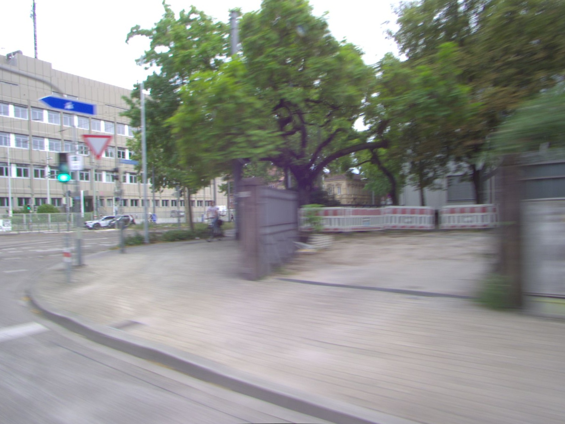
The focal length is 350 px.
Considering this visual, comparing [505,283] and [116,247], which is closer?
[505,283]

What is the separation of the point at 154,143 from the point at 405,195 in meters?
24.7

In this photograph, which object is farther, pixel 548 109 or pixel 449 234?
pixel 449 234

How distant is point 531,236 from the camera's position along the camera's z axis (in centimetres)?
455

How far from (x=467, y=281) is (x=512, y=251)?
1.81 meters

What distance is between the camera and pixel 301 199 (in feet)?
58.5

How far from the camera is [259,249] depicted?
670cm

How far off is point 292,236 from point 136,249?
320 inches

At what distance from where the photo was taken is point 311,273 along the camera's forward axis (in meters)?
7.41

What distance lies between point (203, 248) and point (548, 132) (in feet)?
34.3

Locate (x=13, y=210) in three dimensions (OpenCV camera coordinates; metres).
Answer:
(-38.44, -0.27, 49.10)

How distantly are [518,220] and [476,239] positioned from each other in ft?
23.5

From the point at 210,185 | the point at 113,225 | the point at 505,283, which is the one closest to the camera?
the point at 505,283

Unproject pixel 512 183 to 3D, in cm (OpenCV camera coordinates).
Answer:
(298, -36, 453)

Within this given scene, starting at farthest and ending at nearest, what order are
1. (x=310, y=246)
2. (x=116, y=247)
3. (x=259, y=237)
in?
(x=116, y=247) > (x=310, y=246) > (x=259, y=237)

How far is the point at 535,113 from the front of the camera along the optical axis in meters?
4.70

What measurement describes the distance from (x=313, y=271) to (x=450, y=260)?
3.28 meters

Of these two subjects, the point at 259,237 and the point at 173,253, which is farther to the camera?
the point at 173,253

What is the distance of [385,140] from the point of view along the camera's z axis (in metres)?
15.5

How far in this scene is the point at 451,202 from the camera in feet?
107

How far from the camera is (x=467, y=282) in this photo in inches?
242

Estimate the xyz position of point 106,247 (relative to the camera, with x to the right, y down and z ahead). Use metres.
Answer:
(-8.18, 1.59, 15.98)

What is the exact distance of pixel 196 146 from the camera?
10.7 m
